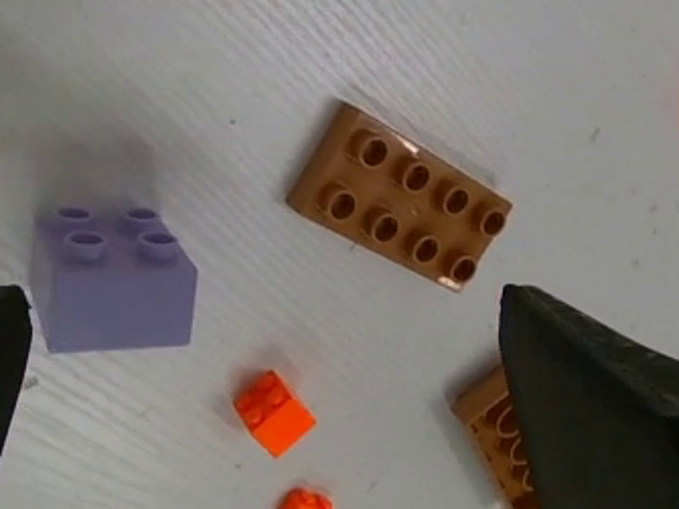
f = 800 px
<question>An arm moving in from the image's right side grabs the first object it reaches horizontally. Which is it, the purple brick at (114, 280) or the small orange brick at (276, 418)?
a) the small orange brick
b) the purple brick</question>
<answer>a</answer>
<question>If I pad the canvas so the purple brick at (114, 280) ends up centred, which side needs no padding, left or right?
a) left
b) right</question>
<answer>b</answer>
